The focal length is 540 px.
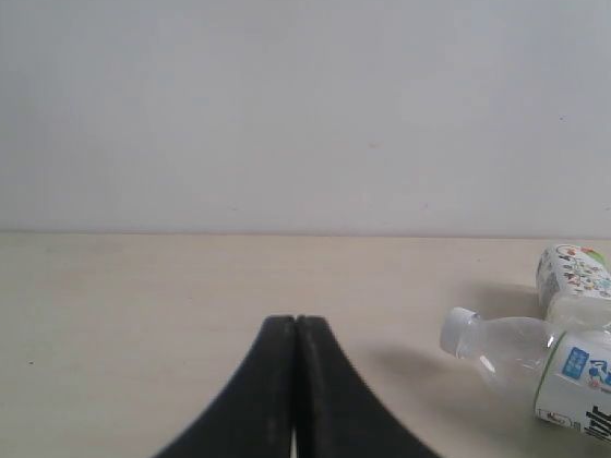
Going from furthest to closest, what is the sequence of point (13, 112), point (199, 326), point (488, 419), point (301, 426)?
point (13, 112) → point (199, 326) → point (488, 419) → point (301, 426)

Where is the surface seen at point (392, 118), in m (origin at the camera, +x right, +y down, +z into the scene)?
(0.103, -0.132, 0.637)

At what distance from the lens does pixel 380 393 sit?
0.440m

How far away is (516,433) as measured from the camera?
407 millimetres

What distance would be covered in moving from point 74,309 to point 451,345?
0.359m

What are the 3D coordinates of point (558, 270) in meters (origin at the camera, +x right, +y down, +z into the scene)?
(0.231, 0.038, 0.502)

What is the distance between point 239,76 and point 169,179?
0.516 feet

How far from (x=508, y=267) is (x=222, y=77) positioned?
1.319 ft

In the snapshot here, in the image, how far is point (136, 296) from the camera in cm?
56.0

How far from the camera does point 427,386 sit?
450 millimetres

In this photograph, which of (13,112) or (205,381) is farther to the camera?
(13,112)

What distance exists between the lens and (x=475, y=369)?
0.475m

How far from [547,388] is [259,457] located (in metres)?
0.355

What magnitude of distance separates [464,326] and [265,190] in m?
0.325

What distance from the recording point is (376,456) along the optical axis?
68mm

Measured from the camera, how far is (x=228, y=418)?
0.252ft

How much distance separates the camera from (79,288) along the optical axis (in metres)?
0.572

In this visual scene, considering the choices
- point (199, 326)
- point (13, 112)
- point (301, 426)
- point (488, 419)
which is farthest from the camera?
point (13, 112)

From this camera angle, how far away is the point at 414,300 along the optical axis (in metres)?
0.573

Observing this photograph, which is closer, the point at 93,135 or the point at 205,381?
the point at 205,381

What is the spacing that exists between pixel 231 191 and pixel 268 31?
0.659 ft

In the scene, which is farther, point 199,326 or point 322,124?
point 322,124

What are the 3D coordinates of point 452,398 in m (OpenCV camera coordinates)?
(0.117, 0.135, 0.437)
